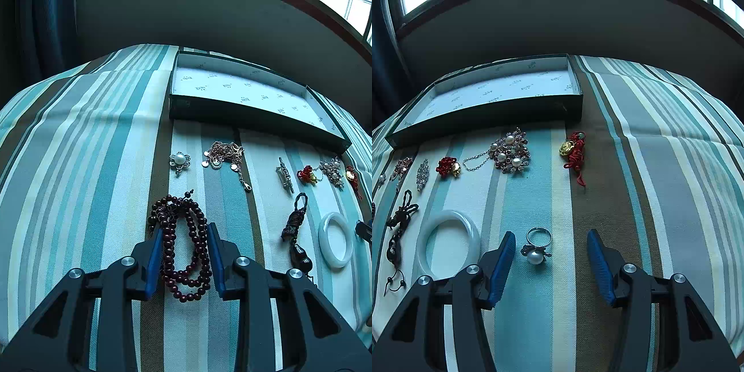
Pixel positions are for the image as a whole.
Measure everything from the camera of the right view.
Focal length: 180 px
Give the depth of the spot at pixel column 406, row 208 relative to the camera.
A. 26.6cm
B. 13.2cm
B
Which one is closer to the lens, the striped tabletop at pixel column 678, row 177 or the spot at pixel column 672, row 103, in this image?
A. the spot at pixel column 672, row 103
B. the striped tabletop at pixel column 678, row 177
B
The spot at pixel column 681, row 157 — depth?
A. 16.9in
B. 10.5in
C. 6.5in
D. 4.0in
C
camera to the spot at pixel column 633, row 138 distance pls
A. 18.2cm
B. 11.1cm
A
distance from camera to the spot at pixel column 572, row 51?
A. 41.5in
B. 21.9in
B
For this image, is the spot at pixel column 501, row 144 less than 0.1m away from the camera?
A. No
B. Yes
A
